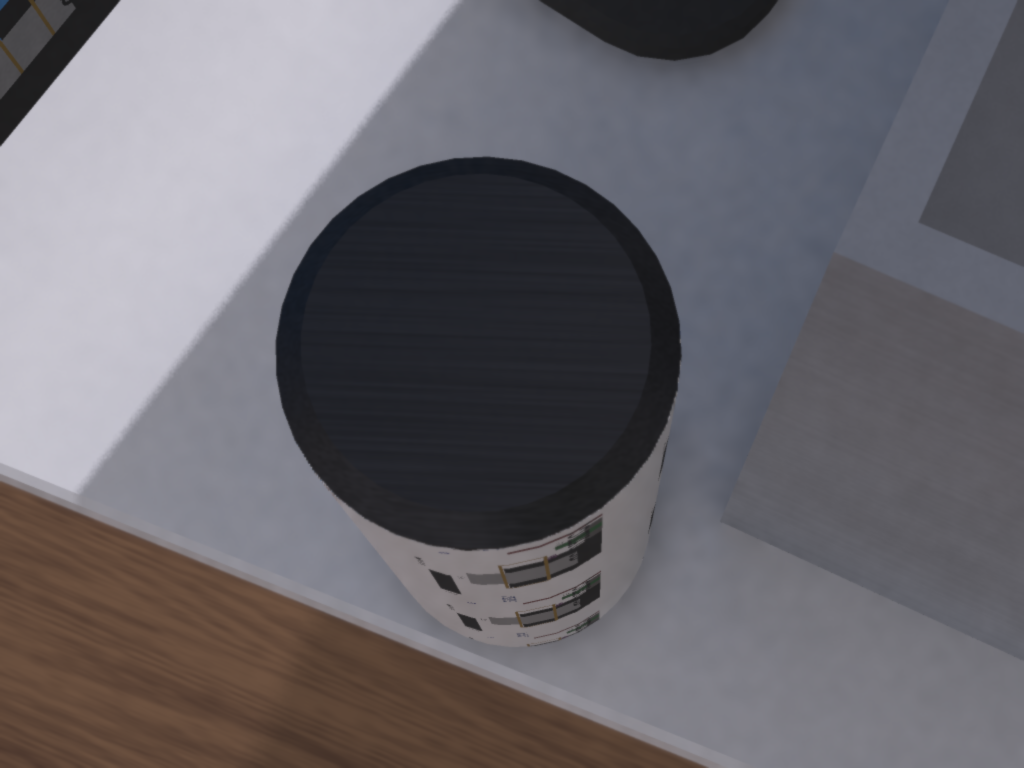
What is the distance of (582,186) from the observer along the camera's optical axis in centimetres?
22.9

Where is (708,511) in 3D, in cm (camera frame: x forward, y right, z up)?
(34.9, 4.0, -2.6)

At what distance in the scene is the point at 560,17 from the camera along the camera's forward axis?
0.38m

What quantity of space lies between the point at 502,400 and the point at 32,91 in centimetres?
12.3

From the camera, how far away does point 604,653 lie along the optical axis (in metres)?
0.34

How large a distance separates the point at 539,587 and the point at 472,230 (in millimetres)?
63

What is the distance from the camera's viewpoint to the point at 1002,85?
36.6 cm

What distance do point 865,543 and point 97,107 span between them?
7.51 inches

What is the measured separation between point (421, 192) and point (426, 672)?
0.92 meters

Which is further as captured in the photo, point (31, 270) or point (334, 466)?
point (31, 270)

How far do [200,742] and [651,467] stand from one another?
935 mm

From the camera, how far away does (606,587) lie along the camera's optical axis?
0.30 metres

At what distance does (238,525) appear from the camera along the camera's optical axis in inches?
13.89

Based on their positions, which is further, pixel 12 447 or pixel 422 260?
pixel 12 447

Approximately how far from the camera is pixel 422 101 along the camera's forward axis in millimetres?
374

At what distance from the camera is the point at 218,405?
0.36 meters

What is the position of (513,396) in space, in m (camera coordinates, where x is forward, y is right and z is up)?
(0.219, 0.000, -0.002)

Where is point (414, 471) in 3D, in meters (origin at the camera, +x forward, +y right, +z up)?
(0.217, -0.012, -0.011)

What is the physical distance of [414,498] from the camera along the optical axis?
0.22 metres

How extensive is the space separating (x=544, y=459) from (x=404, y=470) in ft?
0.06

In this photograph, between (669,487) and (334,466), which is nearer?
(334,466)
